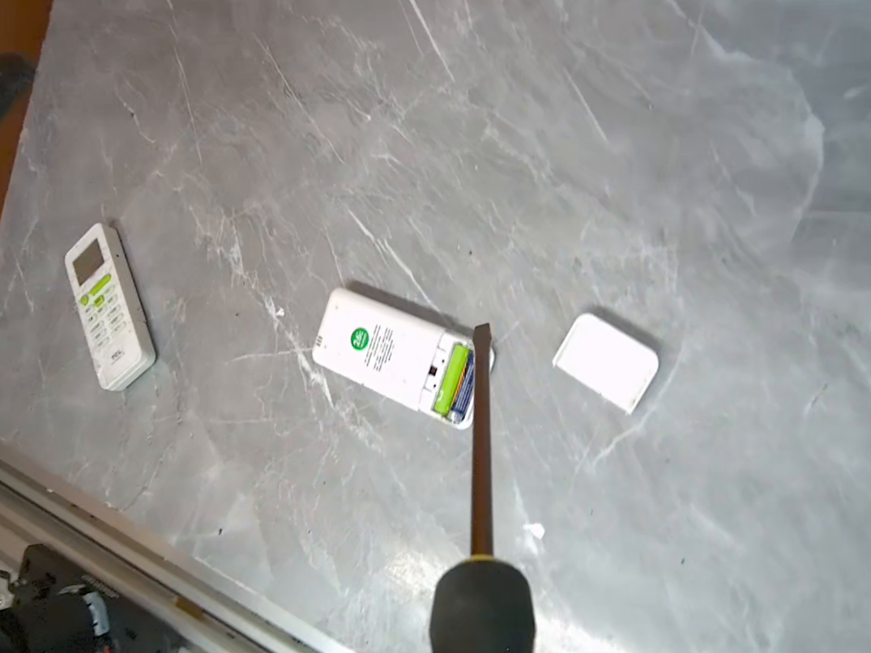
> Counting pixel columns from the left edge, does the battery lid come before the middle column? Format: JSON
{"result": "no"}
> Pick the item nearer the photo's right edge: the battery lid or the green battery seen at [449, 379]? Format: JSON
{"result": "the battery lid"}
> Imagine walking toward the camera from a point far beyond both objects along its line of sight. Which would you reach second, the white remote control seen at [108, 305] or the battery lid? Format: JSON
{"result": "the battery lid"}
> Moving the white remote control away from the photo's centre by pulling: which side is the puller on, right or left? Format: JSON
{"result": "left"}
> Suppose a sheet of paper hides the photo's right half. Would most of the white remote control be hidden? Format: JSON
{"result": "no"}
